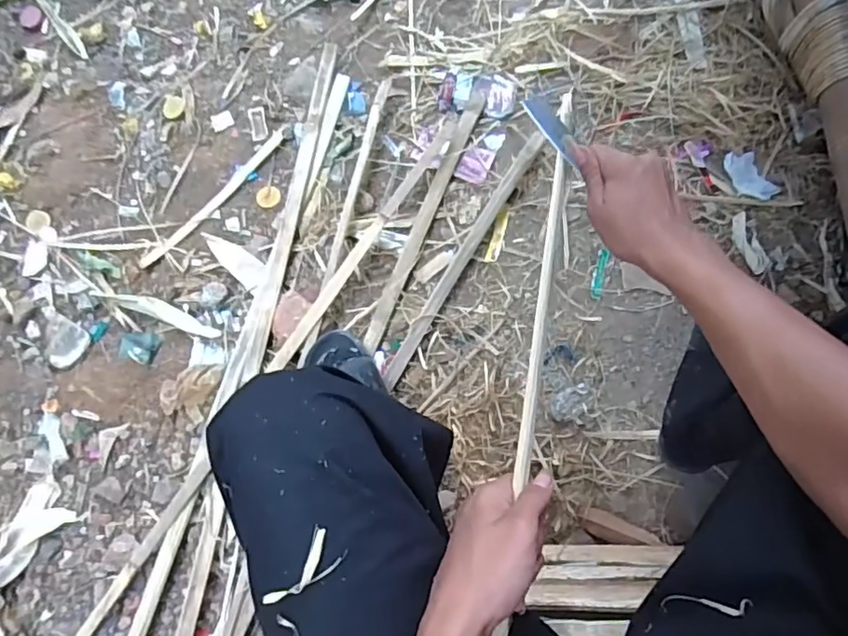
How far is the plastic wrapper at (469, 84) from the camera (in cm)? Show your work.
Edge pixels: (440, 87), (515, 99)
True span ~ 12.1 cm
Span in pixels = sqrt((515 - 440)**2 + (99 - 87)**2) = 76 px
Focal length ~ 580 px
Depth = focal length * true span / span in pixels = 580 * 12.1 / 76 = 92.3 cm
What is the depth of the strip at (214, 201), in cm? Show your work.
Edge pixels: (141, 268), (284, 134)
True span ~ 31.4 cm
Span in pixels = sqrt((284 - 141)**2 + (268 - 134)**2) = 196 px
Depth = focal length * true span / span in pixels = 580 * 31.4 / 196 = 92.9 cm
